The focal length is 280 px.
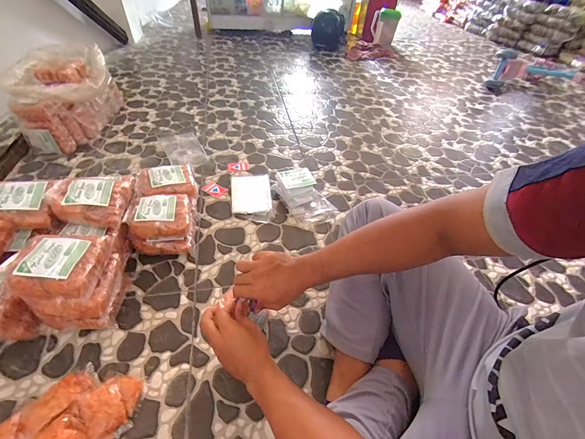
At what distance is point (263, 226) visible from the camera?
891 millimetres

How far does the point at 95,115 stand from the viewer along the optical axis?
1138 millimetres

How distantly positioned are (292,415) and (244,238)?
544 mm

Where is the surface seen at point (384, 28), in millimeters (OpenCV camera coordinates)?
(703, -1463, 2165)

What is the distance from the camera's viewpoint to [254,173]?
3.542ft

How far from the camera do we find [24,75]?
0.975 m

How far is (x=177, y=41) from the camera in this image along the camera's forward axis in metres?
2.081

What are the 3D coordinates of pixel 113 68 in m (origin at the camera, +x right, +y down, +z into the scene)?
(-1.033, -0.874, 1.630)

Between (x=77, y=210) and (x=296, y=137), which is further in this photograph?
(x=296, y=137)

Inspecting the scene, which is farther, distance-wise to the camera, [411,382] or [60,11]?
[60,11]

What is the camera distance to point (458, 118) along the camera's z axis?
1490 millimetres

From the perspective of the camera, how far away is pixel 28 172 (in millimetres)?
971

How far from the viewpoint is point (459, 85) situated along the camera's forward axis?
1769mm

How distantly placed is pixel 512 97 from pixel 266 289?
6.557 ft

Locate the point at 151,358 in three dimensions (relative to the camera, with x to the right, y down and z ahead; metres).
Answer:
(-0.302, 0.299, 0.607)

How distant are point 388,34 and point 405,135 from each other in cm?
132.3

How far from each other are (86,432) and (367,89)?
1891 mm

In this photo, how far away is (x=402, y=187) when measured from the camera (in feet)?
3.560

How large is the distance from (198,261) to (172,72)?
142.6cm

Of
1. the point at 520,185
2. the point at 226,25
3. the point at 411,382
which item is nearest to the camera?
the point at 520,185

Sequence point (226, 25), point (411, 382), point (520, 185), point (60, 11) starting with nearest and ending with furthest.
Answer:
point (520, 185) → point (411, 382) → point (60, 11) → point (226, 25)

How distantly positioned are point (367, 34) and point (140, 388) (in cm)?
285.7

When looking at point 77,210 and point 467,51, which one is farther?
point 467,51
